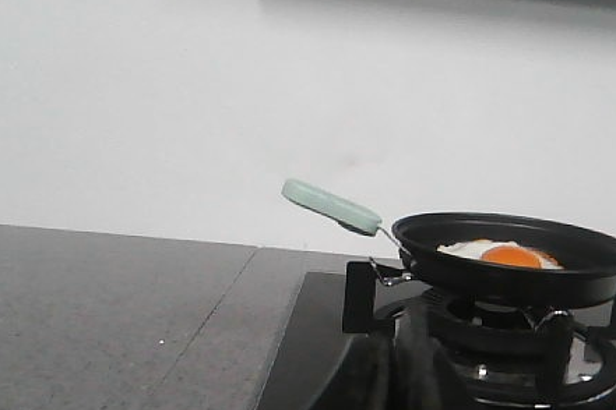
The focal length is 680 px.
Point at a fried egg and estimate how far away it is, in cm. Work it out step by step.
Location: (516, 253)
Edge pixels: (450, 245), (556, 260)
Size in pixels = √((556 − 450)² + (260 − 245)²) = 107 px
Actual size ≈ 7.5 cm
Distance from the camera = focal length × actual size / size in pixels = 680 × 7.5 / 107 = 47.7 cm
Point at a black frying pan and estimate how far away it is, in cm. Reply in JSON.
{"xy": [525, 285], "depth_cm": 38.8}
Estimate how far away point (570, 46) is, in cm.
71.3
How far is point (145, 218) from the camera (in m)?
0.736
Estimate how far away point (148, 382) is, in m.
0.402
